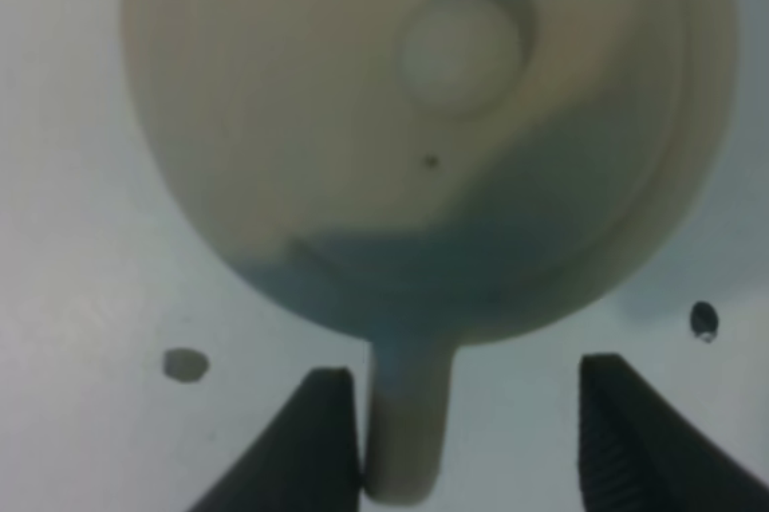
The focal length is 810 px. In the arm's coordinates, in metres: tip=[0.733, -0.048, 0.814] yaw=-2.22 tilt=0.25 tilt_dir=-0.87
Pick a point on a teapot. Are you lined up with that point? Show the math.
Teapot: at (429, 98)
Where the gripper would land: (424, 306)
Gap right in the picture: about 0.001 m
Gap up in the picture: about 0.042 m
Picture right, in the arm's axes = (cos(yaw), sin(yaw)) = (cos(-2.22), sin(-2.22)) = (-0.605, -0.797)
Picture up, in the arm's axes = (-sin(yaw), cos(yaw)) = (0.797, -0.605)
Move = gap right * picture right + gap up * picture up = 0.001 * (-0.605, -0.797) + 0.042 * (0.797, -0.605) = (0.033, -0.026) m
Target = tip + move = (0.733, -0.048) + (0.033, -0.026) = (0.766, -0.074) m
Distance to move = sqrt(0.033^2 + (-0.026)^2) = 0.042 m
Lined up (within 0.02 m)? 0.042 >= 0.02, so no
